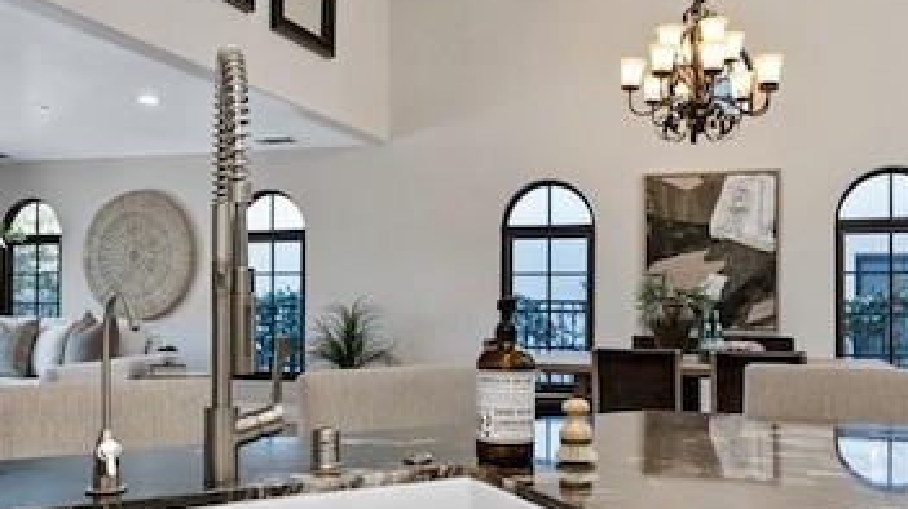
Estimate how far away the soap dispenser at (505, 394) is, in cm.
144.1
